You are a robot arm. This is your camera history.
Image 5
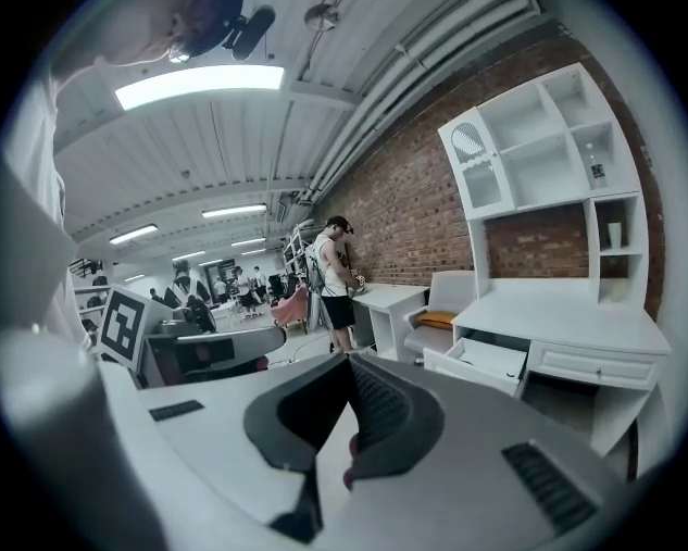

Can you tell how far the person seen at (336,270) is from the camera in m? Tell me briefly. 1.56 meters, roughly.
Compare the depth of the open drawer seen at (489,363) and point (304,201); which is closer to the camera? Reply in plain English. The open drawer seen at (489,363), by the look of it.
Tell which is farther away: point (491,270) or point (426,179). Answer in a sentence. The farther one is point (426,179).
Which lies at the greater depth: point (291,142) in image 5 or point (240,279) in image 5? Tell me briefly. Farther: point (240,279) in image 5
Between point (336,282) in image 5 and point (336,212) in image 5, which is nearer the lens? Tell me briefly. Looks like point (336,282) in image 5.
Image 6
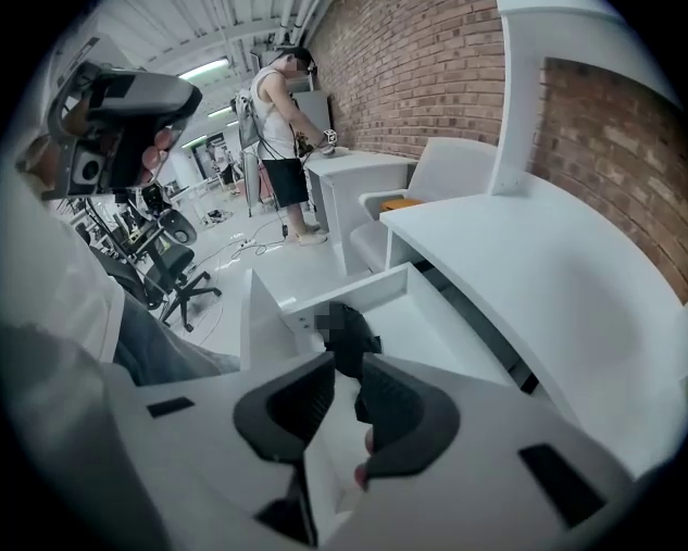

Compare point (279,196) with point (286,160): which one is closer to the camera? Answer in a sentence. Pretty sure it's point (286,160).
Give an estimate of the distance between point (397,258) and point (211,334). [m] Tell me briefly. About 1.39 meters apart.
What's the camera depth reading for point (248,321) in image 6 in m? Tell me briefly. About 0.19 meters.
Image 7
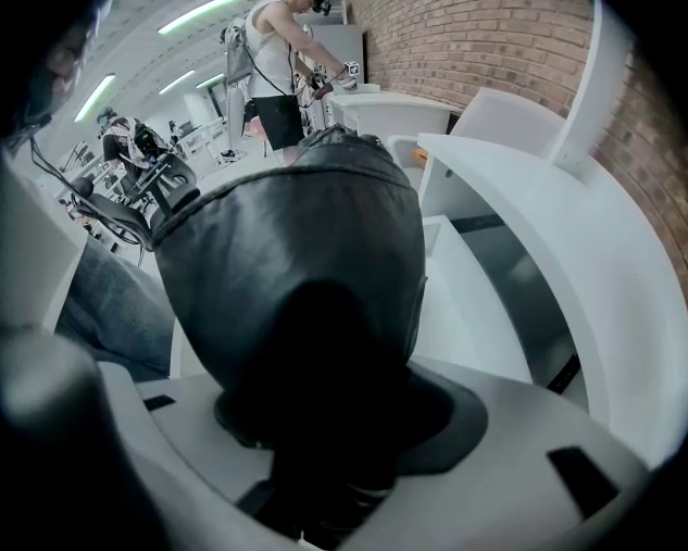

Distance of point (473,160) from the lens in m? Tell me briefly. Somewhere near 0.12 meters.
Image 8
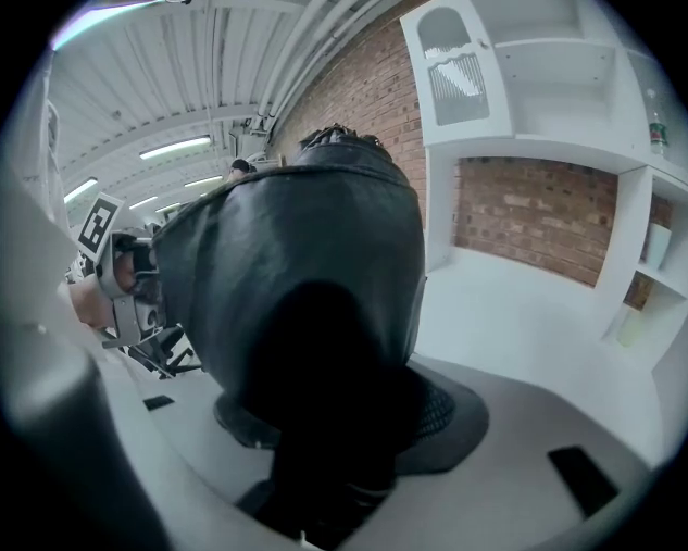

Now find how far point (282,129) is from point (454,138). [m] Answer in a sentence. They're about 2.97 meters apart.
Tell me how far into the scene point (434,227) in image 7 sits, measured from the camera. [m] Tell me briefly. 0.25 meters, roughly.
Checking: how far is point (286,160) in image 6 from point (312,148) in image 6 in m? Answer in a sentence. I'd say 0.21 meters.
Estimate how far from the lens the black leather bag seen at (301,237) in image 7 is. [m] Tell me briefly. Close to 0.06 meters.
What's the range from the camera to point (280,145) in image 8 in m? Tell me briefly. Approximately 2.31 meters.
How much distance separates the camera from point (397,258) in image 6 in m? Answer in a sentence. It's roughly 0.36 meters from the lens.
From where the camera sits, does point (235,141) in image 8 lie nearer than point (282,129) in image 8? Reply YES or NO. NO
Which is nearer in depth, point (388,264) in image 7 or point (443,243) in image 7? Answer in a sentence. It looks like point (388,264) in image 7 is nearer.
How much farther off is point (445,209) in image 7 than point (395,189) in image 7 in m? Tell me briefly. By about 0.16 meters.
